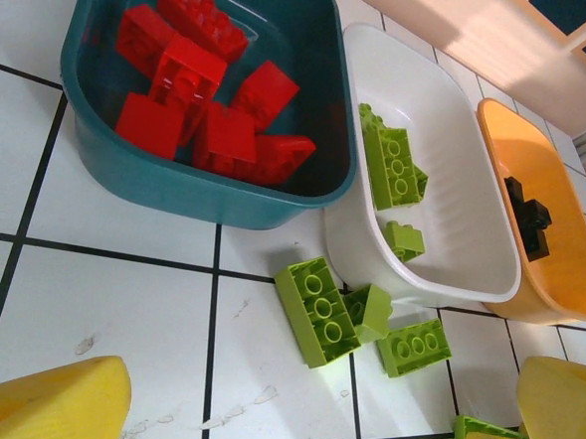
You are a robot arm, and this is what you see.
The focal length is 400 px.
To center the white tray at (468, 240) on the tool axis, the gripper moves 13.5 cm to the right and 9.4 cm down.
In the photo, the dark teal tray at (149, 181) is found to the left of the gripper.
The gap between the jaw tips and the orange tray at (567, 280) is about 44.3 cm.
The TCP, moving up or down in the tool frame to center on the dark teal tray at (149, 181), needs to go 0.9 cm up.
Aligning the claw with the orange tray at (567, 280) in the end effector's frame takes 27.8 cm to the right and 17.0 cm down.
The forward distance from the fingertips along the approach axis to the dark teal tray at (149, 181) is 11.5 cm.
